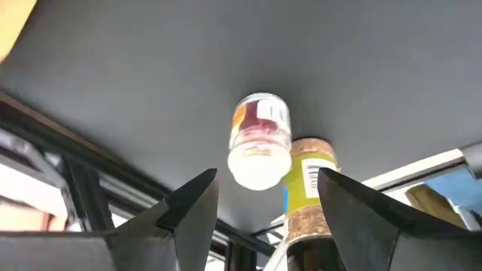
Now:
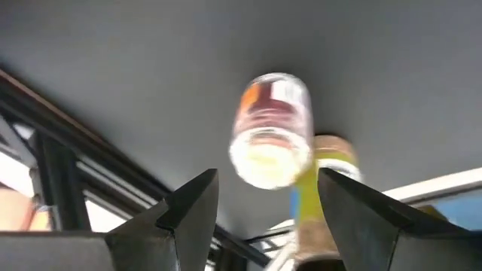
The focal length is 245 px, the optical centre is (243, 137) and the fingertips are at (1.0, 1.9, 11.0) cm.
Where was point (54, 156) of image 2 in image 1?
[81, 177]
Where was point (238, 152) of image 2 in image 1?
[234, 163]
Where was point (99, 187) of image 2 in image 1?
[121, 201]
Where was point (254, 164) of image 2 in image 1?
[248, 172]
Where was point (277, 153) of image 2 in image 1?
[266, 161]
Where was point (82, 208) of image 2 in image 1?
[108, 219]
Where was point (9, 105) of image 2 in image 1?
[39, 137]
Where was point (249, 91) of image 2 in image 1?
[238, 111]
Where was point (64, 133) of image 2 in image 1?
[86, 157]
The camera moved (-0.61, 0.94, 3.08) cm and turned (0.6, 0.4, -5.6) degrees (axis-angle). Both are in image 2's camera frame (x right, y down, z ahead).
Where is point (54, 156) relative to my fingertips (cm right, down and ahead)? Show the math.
In image 1: (81, 177)
Lens distortion: small
Without the rotation = (81, 177) rotated by (-0.6, -0.4, 5.6) degrees = (75, 164)
Disparity in x = 75 - 54 = 21 px
Pixels from centre = 75 - 243 = -168 px
Depth = (focal length × move right - pixels from centre × move ahead) / disparity = (245 × (-0.61) - (-168) × 3.08) / 21 = (-149.45 - (-517.44)) / 21 = 367.99 / 21 = 17.5 cm
Right of the camera ≈ -13.7 cm
Down from the camera ≈ 1.3 cm
From the fingertips = (right, down, depth) - fingertips = (-13.7, 1.3, 17.5) - (1.0, 1.9, 11.0) = (-14.7, -0.6, 6.5) cm
Is that point where the fingertips would close? no
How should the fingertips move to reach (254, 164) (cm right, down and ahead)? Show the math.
In image 1: (248, 172)
Lens distortion: small
Without the rotation = (248, 172) rotated by (-0.6, -0.4, 5.6) degrees = (243, 175)
Disparity in x = 243 - 254 = -11 px
Pixels from centre = 243 - 243 = 0 px
Depth = (focal length × move right - pixels from centre × move ahead) / disparity = (245 × (-0.61) - 0 × 3.08) / (-11) = (-149.45 - 0) / (-11) = -149.45 / (-11) = 13.6 cm
Right of the camera = (x - centre x) × depth / focal length = (254 - 243) × 13.6 / 245 = 0.6 cm
Down from the camera = (y - centre y) × depth / focal length = (164 - 137) × 13.6 / 245 = 1.5 cm
From the fingertips = (right, down, depth) - fingertips = (0.6, 1.5, 13.6) - (1.0, 1.9, 11.0) = (-0.4, -0.4, 2.6) cm
Is that point where the fingertips would close? no
